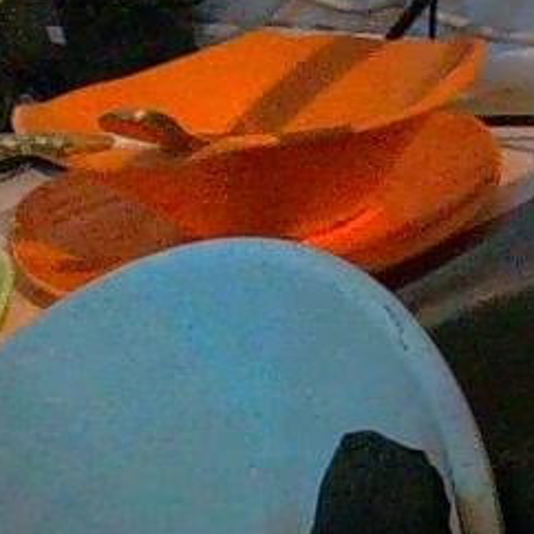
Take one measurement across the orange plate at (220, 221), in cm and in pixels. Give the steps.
Physical size ≈ 21.0 cm
Edges: (14, 256), (497, 176)
Size in the image = √((497 − 14)² + (256 − 176)²) = 490 px
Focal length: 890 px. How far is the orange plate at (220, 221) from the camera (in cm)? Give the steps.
Depth = focal length × physical size / size in the image = 890 × 21.0 / 490 = 38.1 cm
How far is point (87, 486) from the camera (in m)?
0.179
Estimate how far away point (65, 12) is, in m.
0.613
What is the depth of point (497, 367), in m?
0.328
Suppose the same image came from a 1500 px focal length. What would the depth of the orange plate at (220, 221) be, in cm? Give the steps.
Depth = focal length × physical size / size in the image = 1500 × 21.0 / 490 = 64.3 cm
